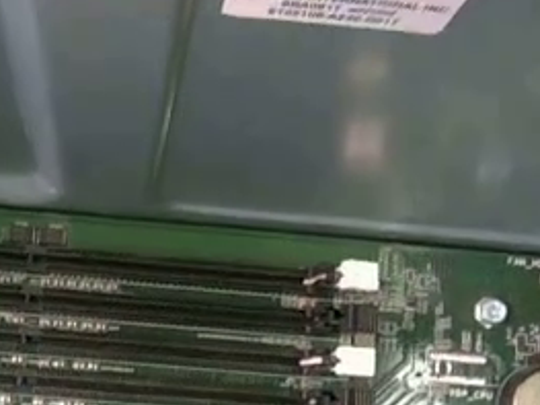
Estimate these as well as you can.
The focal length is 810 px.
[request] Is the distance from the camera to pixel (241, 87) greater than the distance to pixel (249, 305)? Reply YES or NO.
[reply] NO
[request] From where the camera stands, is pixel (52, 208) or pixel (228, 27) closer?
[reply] pixel (228, 27)
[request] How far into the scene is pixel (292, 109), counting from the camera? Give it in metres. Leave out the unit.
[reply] 0.147
